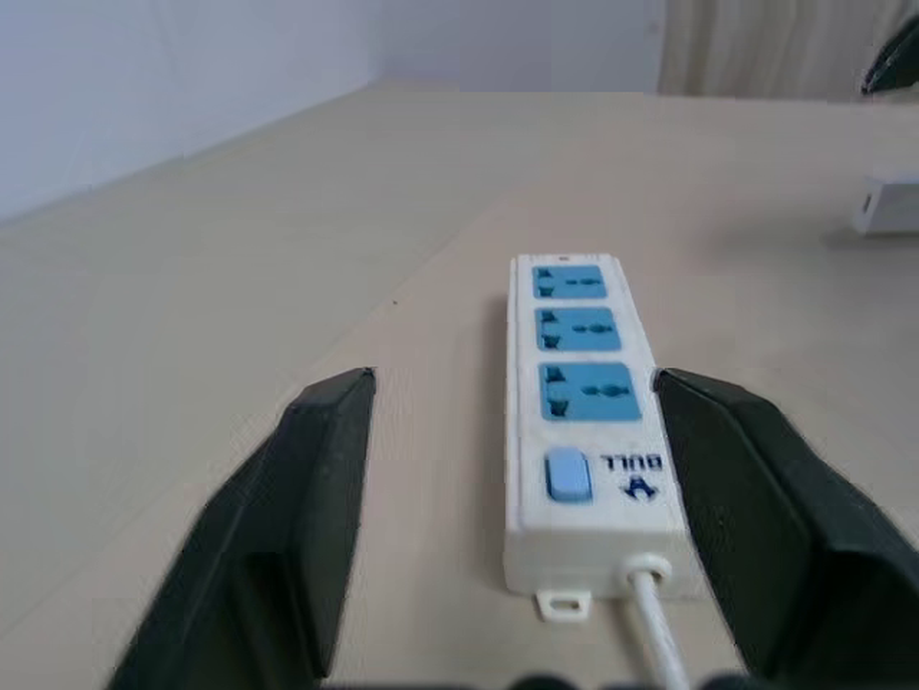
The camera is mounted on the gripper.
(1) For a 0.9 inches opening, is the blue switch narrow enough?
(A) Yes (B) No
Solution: A
